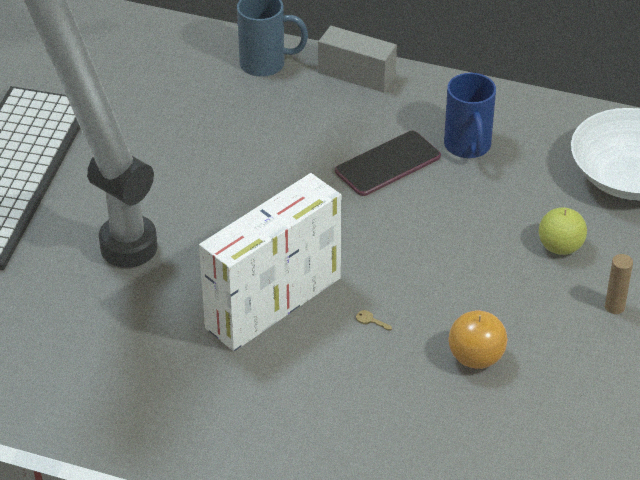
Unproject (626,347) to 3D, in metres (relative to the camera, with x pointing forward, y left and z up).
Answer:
(2.170, -0.394, -0.138)

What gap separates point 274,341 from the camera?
2180 millimetres

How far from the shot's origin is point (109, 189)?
2.185m

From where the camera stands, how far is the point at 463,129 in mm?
2397

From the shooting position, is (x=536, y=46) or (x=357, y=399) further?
(x=536, y=46)

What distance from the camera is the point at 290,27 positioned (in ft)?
12.675

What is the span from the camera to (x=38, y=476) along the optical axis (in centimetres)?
177.6

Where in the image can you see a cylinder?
[618,283]

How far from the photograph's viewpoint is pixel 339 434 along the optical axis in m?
2.070

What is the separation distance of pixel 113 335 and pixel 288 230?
27.7 cm

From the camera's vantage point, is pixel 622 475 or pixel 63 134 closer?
pixel 622 475

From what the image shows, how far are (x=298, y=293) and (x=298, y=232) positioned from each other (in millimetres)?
110

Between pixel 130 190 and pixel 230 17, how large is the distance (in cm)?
176.8

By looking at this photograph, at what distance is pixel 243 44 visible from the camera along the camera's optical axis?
2540 mm

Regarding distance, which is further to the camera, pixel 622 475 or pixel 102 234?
pixel 102 234

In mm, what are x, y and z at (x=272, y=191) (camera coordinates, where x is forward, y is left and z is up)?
(2384, 67, 69)

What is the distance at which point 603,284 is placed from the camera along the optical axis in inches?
88.63

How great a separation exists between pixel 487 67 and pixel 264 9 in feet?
4.202
